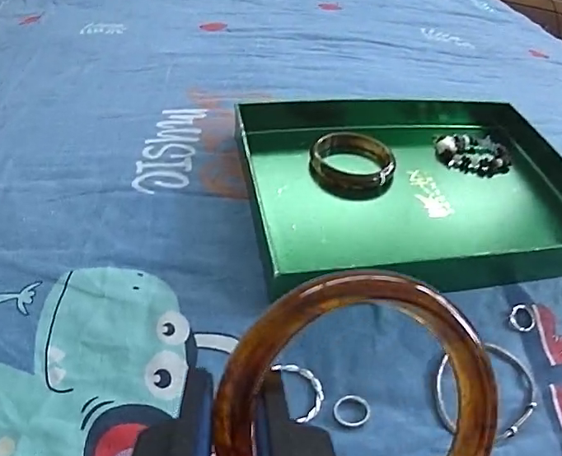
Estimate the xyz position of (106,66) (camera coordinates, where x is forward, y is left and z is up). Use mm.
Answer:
(624, 229, 219)

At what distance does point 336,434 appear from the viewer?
0.267 m

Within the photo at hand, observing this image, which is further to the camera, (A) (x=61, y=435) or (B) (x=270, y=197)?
(B) (x=270, y=197)

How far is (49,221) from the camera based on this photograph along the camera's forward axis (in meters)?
0.380

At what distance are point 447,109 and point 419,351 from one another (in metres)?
0.293

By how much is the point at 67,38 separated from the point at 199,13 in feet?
0.751

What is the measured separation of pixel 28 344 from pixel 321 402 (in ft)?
0.629

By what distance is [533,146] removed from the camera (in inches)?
18.65

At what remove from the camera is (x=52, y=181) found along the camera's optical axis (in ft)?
1.381

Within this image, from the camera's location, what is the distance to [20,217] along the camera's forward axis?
383 mm

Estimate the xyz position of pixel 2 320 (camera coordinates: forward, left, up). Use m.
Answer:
(0.308, 0.192, -0.063)

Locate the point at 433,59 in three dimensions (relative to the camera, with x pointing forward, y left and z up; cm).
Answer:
(69.6, -22.7, 24.8)

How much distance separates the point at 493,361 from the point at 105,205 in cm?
31.5

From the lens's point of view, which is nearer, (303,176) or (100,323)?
(100,323)

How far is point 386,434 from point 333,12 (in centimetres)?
76.2

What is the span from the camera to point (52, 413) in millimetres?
263

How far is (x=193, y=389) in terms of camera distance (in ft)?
0.351

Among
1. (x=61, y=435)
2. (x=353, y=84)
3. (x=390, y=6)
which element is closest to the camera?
(x=61, y=435)

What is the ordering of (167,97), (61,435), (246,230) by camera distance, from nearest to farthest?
1. (61,435)
2. (246,230)
3. (167,97)

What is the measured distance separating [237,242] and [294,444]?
0.937 feet

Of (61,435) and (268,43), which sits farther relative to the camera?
(268,43)

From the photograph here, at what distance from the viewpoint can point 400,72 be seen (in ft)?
2.100

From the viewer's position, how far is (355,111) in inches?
19.15
